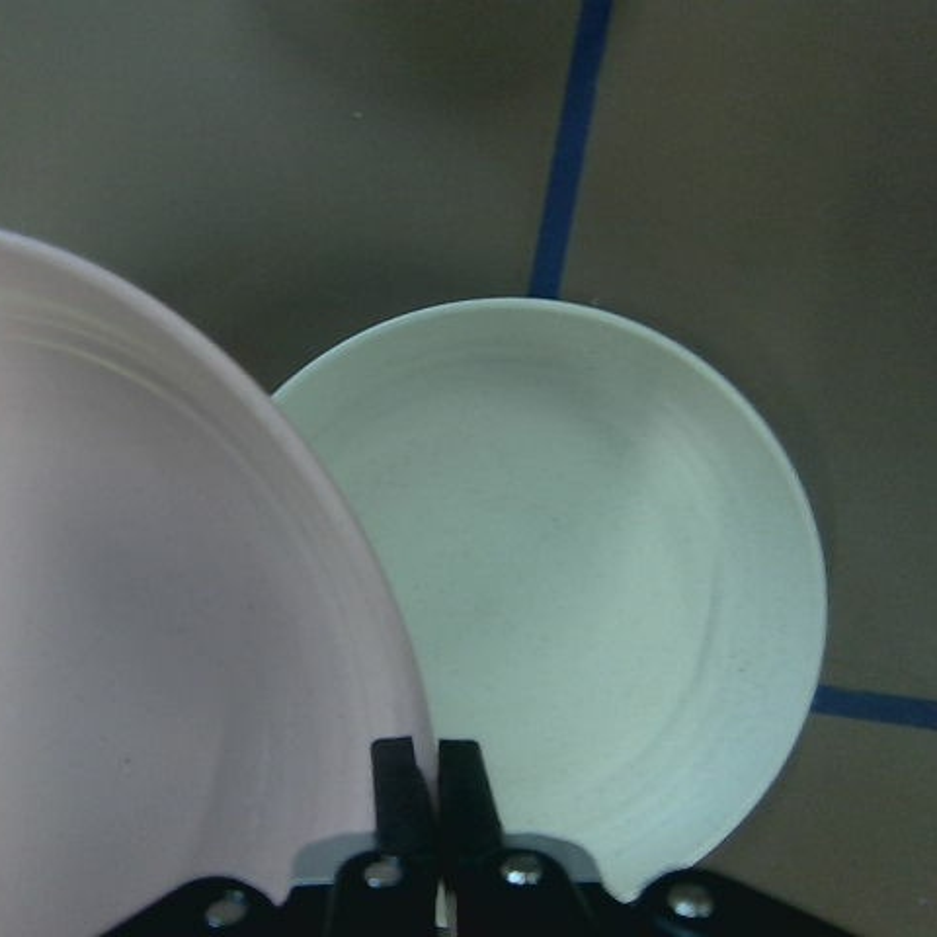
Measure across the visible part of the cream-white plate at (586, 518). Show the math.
Physical span: about 18.9 cm
Edges: (471, 300), (726, 832)
Span in pixels = sqrt((726 - 471)^2 + (832 - 300)^2) = 590 px
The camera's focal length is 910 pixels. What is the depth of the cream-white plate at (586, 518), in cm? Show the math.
Distance = focal length * physical span / span in pixels = 910 * 18.9 / 590 = 29.2 cm
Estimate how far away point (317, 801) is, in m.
0.17
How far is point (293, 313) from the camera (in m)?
0.30
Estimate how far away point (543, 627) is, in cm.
30.5
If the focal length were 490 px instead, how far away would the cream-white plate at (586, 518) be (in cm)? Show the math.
Distance = focal length * physical span / span in pixels = 490 * 18.9 / 590 = 15.7 cm
